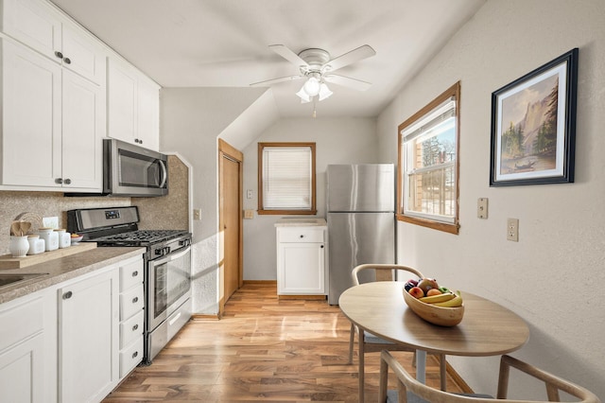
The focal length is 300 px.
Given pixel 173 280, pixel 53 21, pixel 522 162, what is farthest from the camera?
pixel 173 280

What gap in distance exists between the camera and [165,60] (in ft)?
8.16

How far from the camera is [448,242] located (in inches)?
85.7

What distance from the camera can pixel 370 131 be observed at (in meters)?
4.30

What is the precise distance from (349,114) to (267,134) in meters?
1.20

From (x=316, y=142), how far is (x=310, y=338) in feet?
8.64

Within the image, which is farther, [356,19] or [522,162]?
[356,19]

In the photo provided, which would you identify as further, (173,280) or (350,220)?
(350,220)

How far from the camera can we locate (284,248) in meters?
3.62

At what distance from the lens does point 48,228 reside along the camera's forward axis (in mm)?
1911

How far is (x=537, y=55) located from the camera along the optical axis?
53.3 inches

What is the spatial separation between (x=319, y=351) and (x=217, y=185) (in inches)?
73.9

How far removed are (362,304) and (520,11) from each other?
64.6 inches

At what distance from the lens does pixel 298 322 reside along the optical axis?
3.07m

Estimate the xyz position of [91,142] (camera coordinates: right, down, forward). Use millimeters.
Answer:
(-1539, -430, 2166)

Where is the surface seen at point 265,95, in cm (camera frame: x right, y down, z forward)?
(-40, -113, 315)

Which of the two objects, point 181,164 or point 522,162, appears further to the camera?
point 181,164

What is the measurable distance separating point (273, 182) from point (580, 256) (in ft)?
11.6

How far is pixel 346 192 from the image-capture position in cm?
350

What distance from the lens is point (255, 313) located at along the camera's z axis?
10.8 feet

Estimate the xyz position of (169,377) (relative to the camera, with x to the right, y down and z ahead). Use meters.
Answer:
(-0.96, 1.27, 2.14)

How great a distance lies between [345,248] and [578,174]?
2.53 m

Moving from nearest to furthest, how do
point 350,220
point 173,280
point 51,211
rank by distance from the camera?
point 51,211, point 173,280, point 350,220
